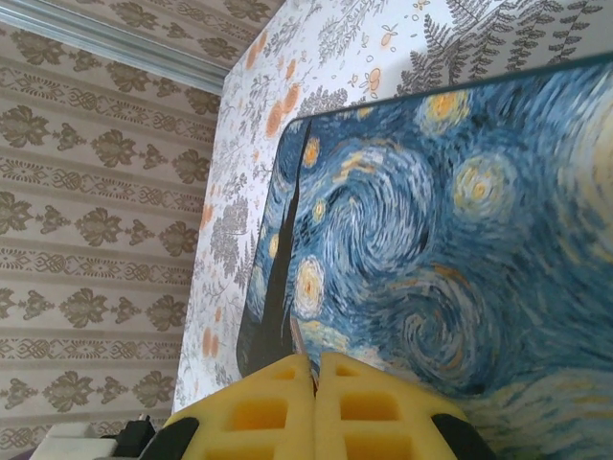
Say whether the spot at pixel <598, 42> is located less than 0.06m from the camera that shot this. No.
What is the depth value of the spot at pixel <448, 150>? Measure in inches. About 3.5in.
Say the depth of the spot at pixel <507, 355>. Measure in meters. About 0.071m.
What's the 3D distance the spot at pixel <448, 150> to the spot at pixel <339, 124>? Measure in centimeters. About 5.6cm.
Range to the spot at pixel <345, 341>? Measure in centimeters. About 11.6cm.
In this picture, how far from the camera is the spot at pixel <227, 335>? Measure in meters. About 0.436m.
